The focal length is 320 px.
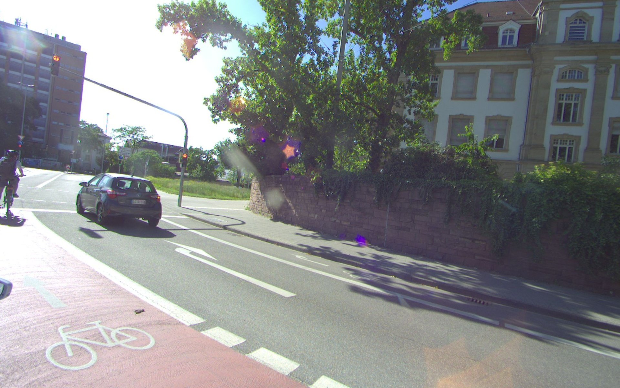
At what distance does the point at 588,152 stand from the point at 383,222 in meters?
23.9

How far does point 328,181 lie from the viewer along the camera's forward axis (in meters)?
13.5

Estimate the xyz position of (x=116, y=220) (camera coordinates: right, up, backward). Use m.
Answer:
(-6.61, -0.56, -10.80)

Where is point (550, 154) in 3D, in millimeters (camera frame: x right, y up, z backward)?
(19506, 3793, -26053)

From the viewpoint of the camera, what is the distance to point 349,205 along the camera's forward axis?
12681 mm

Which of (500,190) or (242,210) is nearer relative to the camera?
(500,190)

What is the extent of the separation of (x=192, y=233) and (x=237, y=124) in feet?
30.7

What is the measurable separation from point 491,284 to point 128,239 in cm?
896

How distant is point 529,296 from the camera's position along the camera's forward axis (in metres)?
6.99

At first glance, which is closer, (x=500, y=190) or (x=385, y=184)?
(x=500, y=190)

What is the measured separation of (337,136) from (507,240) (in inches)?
362

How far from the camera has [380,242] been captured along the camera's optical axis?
11621 mm

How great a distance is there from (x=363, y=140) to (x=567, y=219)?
9.78 metres

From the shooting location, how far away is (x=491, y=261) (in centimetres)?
928

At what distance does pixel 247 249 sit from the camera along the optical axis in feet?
28.7

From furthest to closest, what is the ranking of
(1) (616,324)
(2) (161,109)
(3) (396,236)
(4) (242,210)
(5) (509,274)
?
(4) (242,210)
(2) (161,109)
(3) (396,236)
(5) (509,274)
(1) (616,324)

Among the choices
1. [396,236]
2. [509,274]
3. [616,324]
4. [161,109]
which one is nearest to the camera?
[616,324]

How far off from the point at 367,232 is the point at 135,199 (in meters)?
7.93

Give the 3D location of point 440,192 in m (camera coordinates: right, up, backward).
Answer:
(4.18, 0.30, -10.28)

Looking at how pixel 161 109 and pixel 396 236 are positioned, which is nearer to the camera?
pixel 396 236

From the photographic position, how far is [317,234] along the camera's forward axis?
43.2ft

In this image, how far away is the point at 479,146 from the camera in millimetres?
11871

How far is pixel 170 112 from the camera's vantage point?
18323 millimetres
